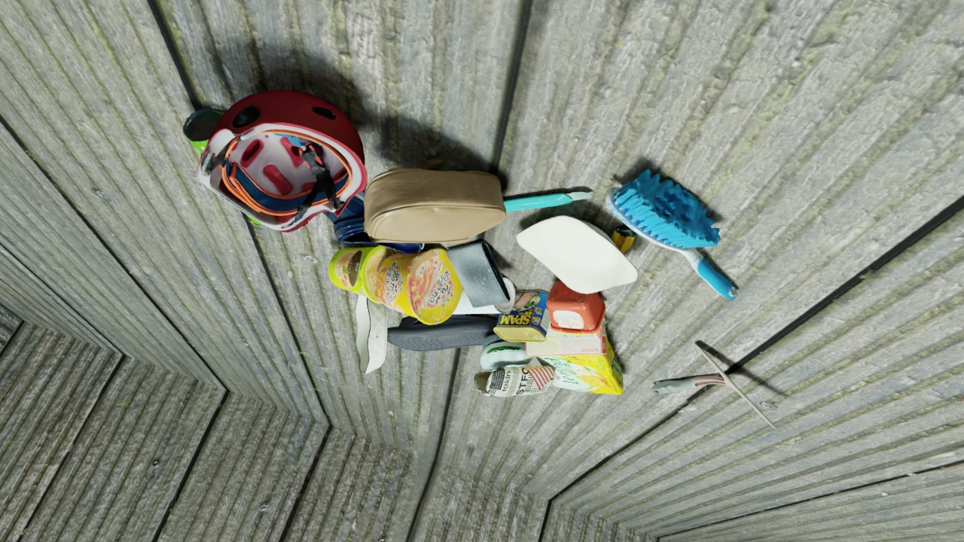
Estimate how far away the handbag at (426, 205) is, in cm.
99.9
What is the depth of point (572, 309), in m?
1.172
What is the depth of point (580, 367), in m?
1.386
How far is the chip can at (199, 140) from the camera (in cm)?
115.9
